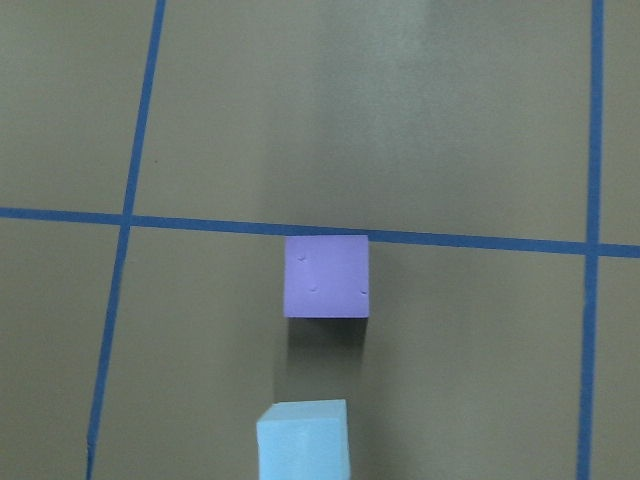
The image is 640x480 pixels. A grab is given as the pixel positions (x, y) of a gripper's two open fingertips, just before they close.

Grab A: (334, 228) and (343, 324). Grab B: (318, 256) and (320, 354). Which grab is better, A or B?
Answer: A

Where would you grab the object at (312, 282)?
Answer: [[276, 276], [380, 276]]

